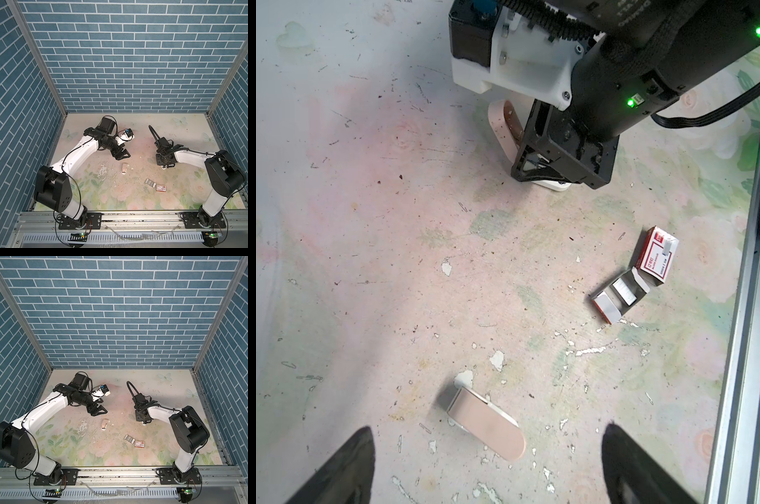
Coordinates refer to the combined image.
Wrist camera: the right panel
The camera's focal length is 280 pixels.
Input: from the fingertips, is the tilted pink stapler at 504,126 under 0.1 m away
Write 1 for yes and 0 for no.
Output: 0
